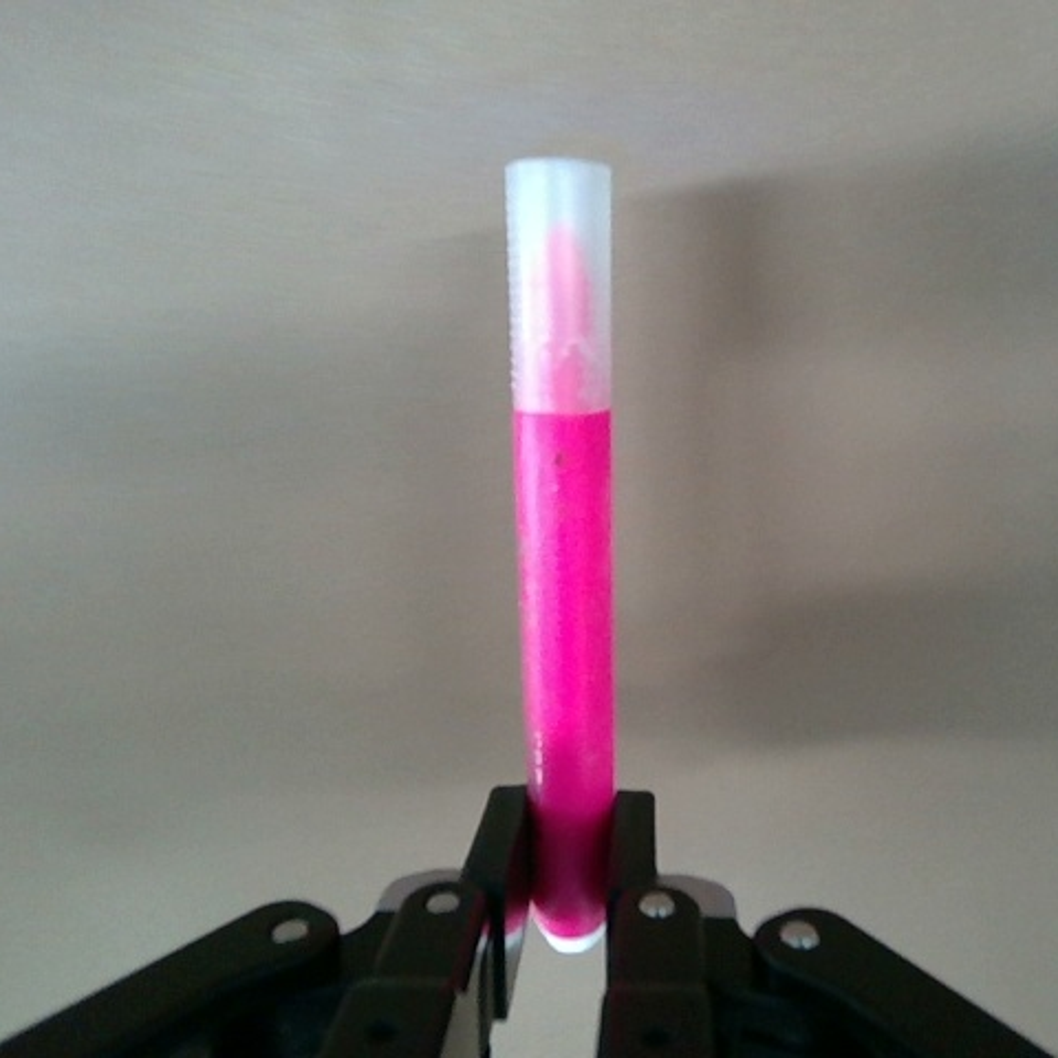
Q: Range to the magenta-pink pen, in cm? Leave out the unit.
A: 12.4
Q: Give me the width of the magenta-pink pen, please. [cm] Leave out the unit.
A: 1.5
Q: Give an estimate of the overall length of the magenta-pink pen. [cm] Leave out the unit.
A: 13.3
